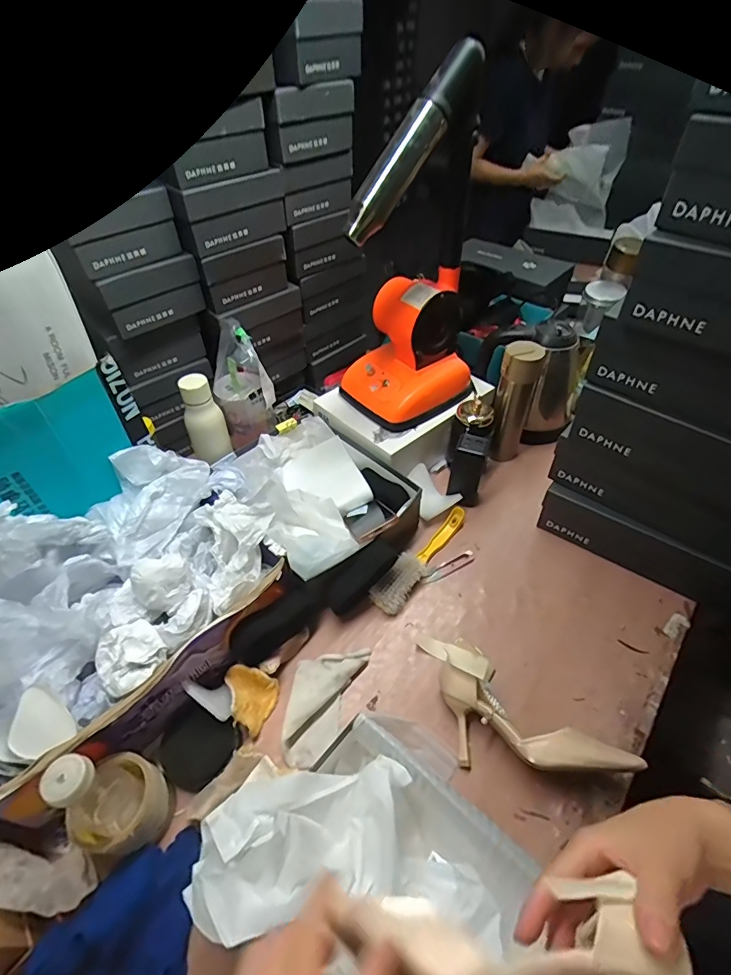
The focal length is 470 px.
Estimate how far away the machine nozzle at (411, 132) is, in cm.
62.6
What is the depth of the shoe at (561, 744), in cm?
57.6
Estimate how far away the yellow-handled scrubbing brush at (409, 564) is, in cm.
78.2
